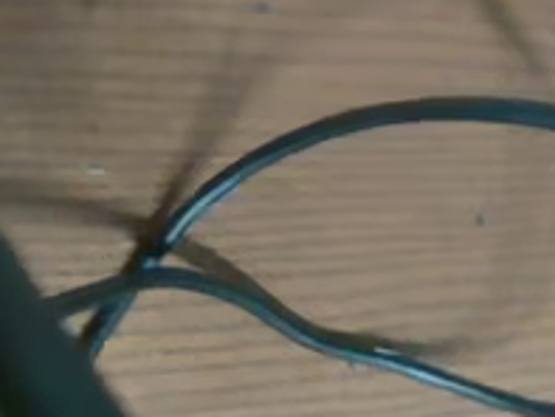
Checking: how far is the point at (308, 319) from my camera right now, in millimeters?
Around 235 millimeters
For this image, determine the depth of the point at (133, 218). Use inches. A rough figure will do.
Around 8 inches
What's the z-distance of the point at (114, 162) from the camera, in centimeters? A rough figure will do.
Around 20 centimeters
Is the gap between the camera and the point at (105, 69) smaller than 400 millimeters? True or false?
True
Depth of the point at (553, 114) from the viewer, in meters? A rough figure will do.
Around 0.27 meters
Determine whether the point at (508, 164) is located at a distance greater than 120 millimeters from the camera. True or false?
True
